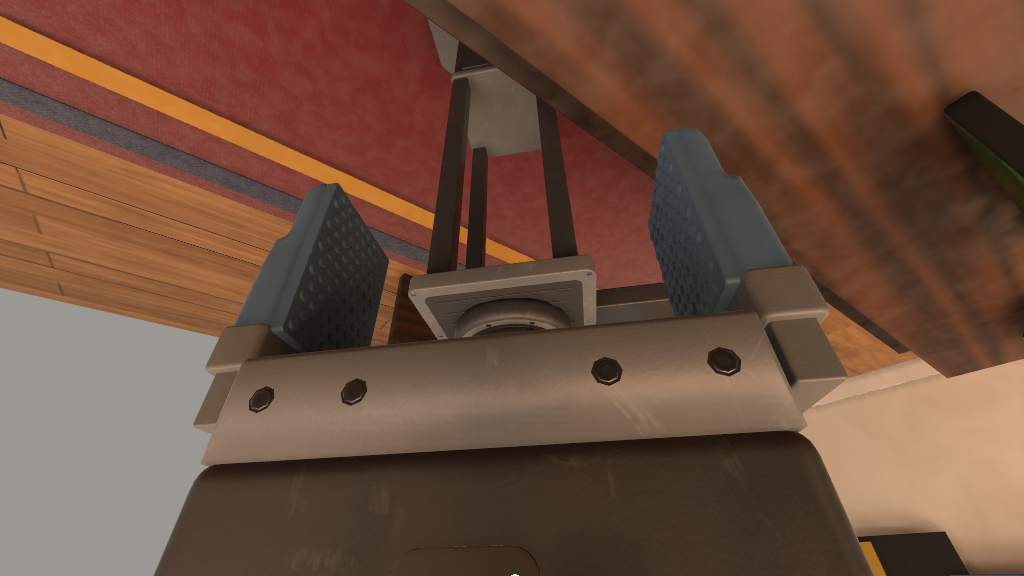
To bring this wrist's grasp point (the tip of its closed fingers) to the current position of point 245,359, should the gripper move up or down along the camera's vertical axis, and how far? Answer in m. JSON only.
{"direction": "down", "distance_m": 0.042}

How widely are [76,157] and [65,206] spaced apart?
1.018 ft

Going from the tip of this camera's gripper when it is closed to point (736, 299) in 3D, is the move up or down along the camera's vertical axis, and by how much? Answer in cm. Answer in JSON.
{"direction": "down", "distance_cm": 2.9}

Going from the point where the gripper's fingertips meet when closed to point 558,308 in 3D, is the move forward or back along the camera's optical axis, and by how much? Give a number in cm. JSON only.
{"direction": "forward", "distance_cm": 28.8}

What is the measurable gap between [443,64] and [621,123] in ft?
2.727

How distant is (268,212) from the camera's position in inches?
58.31

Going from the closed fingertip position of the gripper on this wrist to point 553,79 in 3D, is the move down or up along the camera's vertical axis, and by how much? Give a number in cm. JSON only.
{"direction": "up", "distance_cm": 16.0}

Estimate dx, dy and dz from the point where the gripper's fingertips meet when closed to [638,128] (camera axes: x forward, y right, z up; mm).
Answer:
(265, 130, 133)

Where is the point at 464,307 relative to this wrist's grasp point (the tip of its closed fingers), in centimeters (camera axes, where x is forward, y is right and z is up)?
(28.7, -4.8, -4.8)

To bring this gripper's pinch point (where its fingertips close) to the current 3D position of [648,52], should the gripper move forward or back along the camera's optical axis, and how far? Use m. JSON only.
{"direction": "forward", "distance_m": 0.208}

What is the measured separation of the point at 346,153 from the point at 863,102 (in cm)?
128.6

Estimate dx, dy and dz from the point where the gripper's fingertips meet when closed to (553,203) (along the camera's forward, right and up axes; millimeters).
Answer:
(320, 50, 70)

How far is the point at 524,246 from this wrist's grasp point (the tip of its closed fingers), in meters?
1.544

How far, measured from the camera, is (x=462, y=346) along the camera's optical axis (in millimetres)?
70

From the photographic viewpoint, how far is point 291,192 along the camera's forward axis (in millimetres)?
1406

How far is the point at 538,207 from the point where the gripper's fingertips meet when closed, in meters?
1.391

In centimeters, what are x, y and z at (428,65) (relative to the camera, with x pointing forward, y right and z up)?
(106.4, -22.6, 60.3)

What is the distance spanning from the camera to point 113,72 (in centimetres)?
105.2

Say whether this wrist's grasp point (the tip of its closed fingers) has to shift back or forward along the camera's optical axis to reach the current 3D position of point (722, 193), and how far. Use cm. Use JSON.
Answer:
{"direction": "back", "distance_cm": 4.0}

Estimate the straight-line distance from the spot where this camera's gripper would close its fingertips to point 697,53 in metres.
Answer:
0.317
